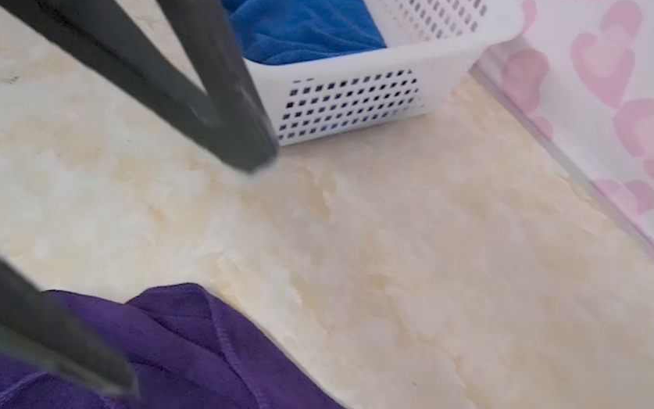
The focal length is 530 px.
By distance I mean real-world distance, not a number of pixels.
est. distance the point at [576, 398] to the point at [554, 30] = 0.34 m.
estimated depth of the point at [171, 89] = 0.13 m.
closest to lens, the point at [340, 134] or the point at [576, 398] = The point at [576, 398].
the point at [404, 208] depth (from camera) = 0.46 m.
the point at [211, 374] depth (from camera) = 0.31 m.
the point at [434, 384] depth estimate = 0.36 m.
d(the point at [171, 89], the point at [404, 208]) = 0.35 m.
